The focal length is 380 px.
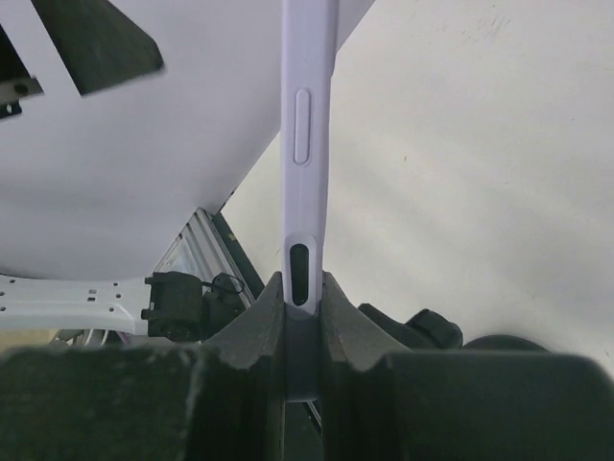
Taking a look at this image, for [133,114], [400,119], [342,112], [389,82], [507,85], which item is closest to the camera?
[507,85]

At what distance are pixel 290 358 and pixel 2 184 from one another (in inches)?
28.34

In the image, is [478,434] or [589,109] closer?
[478,434]

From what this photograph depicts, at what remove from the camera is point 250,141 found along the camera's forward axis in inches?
30.67

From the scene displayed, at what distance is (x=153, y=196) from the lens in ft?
2.447

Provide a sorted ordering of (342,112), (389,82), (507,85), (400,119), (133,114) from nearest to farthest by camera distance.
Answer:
1. (507,85)
2. (400,119)
3. (389,82)
4. (342,112)
5. (133,114)

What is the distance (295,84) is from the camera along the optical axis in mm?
89

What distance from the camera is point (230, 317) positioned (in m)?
0.550

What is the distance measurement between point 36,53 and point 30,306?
380 millimetres

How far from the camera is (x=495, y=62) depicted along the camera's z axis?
1.470 feet

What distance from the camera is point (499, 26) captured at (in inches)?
18.25

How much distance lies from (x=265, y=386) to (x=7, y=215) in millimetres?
776

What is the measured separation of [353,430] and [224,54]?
0.720 m

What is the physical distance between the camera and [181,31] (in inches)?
24.19

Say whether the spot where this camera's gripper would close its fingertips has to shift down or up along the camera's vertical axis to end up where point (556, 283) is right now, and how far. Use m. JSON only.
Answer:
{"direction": "down", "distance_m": 0.025}

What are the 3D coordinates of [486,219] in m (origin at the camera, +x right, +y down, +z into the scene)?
(0.186, -0.017, 0.388)

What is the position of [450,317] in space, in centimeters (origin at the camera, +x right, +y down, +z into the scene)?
(14.4, 8.3, 37.7)

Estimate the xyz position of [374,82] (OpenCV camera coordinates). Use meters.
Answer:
(0.103, -0.238, 0.579)

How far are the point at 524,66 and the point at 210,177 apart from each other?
580 millimetres

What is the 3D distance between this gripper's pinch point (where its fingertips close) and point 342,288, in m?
0.335

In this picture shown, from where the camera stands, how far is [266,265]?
1.948ft

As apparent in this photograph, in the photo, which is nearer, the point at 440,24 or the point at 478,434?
the point at 478,434

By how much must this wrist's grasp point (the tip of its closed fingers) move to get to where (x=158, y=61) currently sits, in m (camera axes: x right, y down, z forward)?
(-0.064, -0.093, 0.013)

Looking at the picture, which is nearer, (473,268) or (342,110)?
(473,268)

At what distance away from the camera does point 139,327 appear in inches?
17.91

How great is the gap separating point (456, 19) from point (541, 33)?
13.1 cm

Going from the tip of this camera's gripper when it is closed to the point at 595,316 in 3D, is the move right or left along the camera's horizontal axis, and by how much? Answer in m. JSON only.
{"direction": "right", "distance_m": 0.234}
